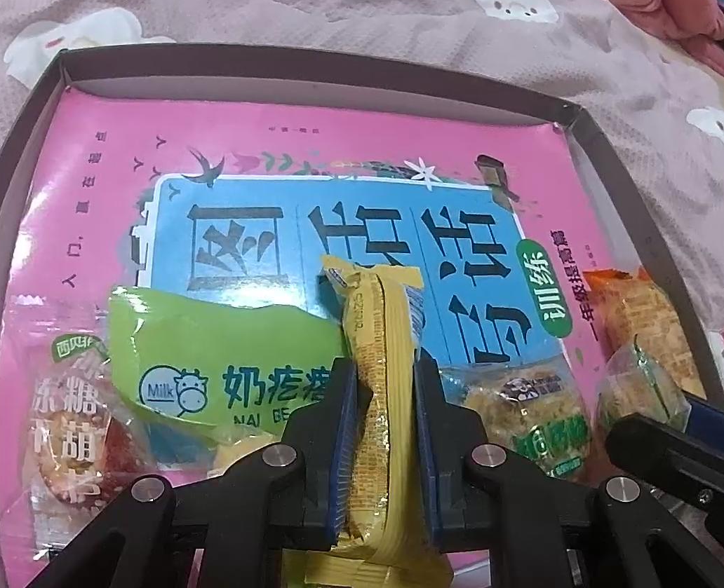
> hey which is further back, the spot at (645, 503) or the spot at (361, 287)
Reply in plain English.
The more distant is the spot at (361, 287).
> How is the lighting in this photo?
The scene is lit well enough to see clearly, with some bright glare on the shiny surfaces.
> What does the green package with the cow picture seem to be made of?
It seems to be made of thin, shiny plastic film.
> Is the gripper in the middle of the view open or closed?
Partly closed, around a yellow packet
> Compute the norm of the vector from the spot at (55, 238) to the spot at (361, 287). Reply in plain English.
They're about 11.9 centimeters apart.
